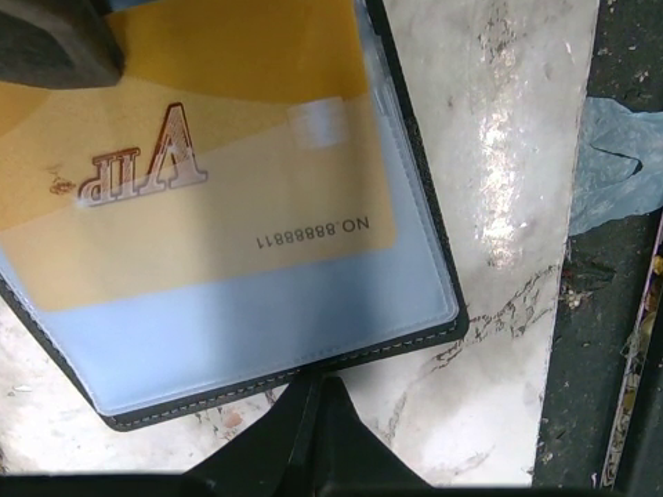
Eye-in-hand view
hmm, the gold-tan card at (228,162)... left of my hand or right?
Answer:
Easy: left.
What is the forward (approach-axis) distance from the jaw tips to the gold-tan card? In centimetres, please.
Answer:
Looks like 1.1 centimeters.
